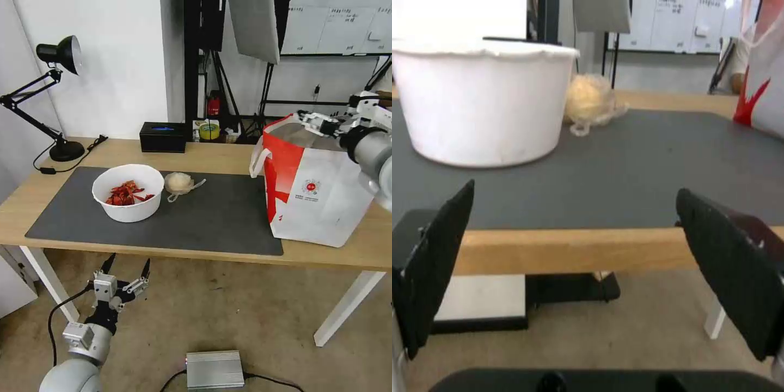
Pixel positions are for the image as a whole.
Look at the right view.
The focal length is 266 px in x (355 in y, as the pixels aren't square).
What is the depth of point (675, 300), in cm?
130.6
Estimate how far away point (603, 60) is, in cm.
272.0
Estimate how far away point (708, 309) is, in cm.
127.2
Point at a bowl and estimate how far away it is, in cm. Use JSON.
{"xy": [483, 103], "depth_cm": 25.7}
